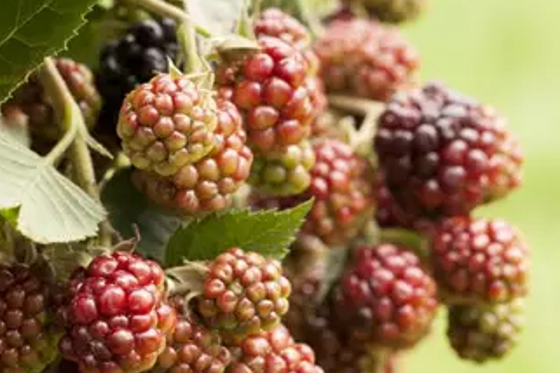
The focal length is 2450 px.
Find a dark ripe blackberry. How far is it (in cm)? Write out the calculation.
Location: (445, 152)
Opposite edges: (379, 129), (519, 178)
Span in the image = √((519 - 379)² + (178 - 129)²) = 148 px
True span ≈ 2.5 cm
Distance from the camera = focal length · true span / span in the image = 2450 · 2.5 / 148 = 41.4 cm
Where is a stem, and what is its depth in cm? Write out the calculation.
Location: (70, 128)
Opposite edges: (46, 58), (95, 199)
Span in the image = √((95 - 46)² + (199 - 58)²) = 149 px
True span ≈ 2.3 cm
Distance from the camera = focal length · true span / span in the image = 2450 · 2.3 / 149 = 37.8 cm
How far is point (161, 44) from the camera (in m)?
0.39
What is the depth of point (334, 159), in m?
0.40
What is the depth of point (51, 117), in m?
0.38
